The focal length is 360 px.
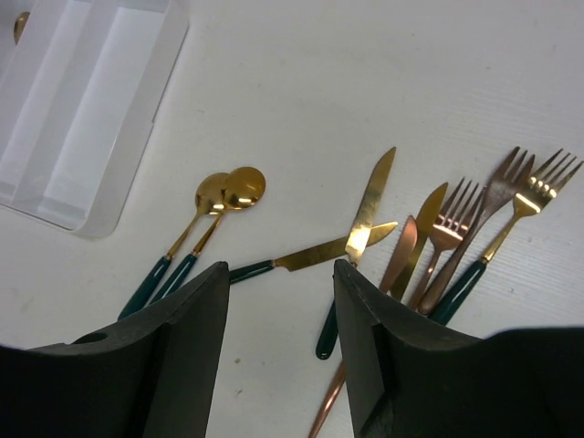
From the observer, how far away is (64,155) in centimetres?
40.7

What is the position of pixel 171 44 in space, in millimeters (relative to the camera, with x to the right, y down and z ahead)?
(-133, -192, 388)

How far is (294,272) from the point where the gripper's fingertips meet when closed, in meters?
0.183

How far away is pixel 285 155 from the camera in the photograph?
35.1 cm

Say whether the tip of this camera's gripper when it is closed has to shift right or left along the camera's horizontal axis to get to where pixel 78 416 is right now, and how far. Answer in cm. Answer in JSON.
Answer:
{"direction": "left", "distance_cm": 2.6}

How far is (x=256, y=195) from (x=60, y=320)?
24.8 cm

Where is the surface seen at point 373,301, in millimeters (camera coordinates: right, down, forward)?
(22, 21, 97)

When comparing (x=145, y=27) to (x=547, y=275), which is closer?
(x=547, y=275)

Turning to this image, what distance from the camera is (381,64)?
0.346m

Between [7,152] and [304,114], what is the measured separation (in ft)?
1.183

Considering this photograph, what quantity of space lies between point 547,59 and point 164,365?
386mm

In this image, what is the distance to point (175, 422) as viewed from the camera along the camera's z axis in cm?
8.2

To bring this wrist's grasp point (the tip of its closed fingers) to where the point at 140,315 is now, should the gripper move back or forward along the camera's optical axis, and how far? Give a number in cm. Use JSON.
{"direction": "back", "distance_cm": 5.8}

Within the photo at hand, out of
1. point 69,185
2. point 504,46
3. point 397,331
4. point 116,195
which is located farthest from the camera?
point 69,185

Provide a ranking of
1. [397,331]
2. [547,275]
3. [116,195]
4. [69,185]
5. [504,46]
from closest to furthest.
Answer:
[397,331] < [547,275] < [504,46] < [116,195] < [69,185]

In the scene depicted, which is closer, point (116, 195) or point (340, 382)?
point (340, 382)

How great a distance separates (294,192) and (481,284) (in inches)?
7.06

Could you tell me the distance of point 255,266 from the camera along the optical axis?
33.4cm

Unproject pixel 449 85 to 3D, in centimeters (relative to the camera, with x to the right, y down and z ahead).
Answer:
(14.3, -12.5, 32.8)

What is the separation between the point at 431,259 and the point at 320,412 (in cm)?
15.9

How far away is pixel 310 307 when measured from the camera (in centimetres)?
32.1

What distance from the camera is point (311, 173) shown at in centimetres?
34.2

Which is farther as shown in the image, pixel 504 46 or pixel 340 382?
pixel 504 46

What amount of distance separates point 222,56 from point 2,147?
288mm

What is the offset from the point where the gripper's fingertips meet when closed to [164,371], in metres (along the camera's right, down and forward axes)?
(-0.022, 0.012, -0.074)

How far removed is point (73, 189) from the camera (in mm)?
396

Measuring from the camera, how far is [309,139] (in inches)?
13.71
